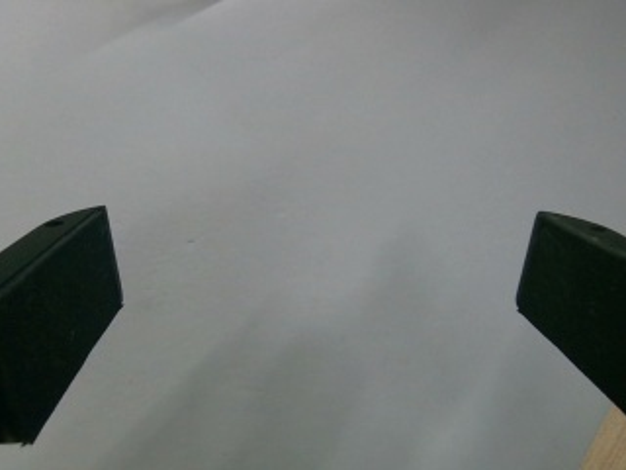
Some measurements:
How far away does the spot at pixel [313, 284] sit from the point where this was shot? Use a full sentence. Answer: The z-distance from the camera to the spot at pixel [313, 284] is 149 mm.
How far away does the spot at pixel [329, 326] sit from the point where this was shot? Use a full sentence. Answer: The z-distance from the camera to the spot at pixel [329, 326] is 142 mm.
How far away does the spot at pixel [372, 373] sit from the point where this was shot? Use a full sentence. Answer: The z-distance from the camera to the spot at pixel [372, 373] is 134 mm.
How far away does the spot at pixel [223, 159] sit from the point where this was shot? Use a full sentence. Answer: The z-distance from the camera to the spot at pixel [223, 159] is 179 mm.
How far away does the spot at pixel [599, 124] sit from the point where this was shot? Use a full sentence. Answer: The z-distance from the camera to the spot at pixel [599, 124] is 202 mm.
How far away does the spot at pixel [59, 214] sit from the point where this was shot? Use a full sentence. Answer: The z-distance from the camera to the spot at pixel [59, 214] is 160 mm.
